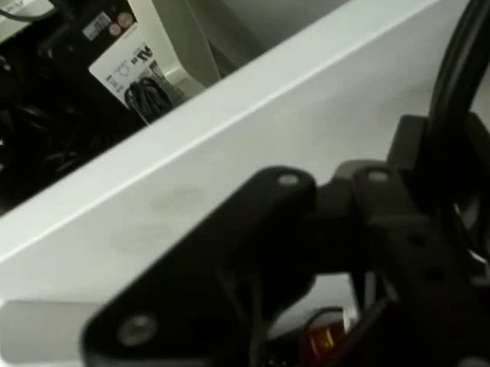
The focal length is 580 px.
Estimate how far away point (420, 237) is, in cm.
9.7
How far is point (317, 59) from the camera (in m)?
0.18
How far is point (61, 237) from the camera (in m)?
0.20
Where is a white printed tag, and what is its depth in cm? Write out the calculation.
Location: (125, 60)
Opposite edges: (111, 46), (142, 76)
Apparent size = √((142 - 111)² + (76 - 46)²) = 43 px
Actual size ≈ 2.9 cm
Distance = focal length × actual size / apparent size = 580 × 2.9 / 43 = 39.1 cm
